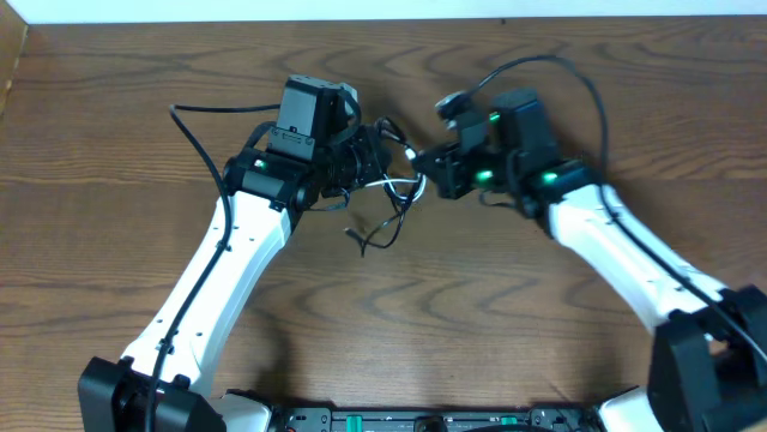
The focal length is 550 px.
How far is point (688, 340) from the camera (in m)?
0.419
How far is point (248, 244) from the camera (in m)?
0.478
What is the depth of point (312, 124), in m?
0.556
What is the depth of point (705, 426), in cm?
43.4
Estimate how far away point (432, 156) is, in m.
0.759
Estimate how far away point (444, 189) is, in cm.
72.2
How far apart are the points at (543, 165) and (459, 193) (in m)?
0.125
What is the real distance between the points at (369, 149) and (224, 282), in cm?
26.8
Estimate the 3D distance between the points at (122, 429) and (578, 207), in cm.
46.3
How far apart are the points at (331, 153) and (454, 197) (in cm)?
18.5
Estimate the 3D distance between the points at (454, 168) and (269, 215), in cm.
29.7
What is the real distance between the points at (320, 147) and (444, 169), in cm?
19.8
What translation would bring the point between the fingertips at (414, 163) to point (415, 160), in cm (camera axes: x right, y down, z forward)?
0.1, -0.4, -0.9
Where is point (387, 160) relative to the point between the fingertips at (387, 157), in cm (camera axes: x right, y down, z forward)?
0.0, 0.5, -1.8
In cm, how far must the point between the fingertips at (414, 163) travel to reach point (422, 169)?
2.1
